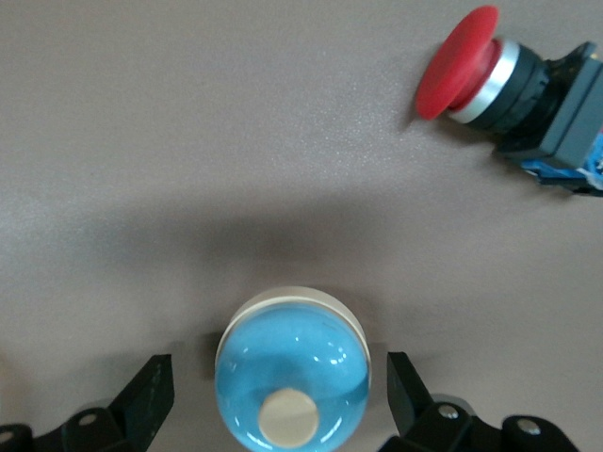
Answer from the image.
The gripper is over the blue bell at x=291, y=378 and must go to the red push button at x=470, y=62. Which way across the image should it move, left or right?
Right.
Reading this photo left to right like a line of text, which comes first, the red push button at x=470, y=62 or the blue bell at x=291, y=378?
The blue bell.
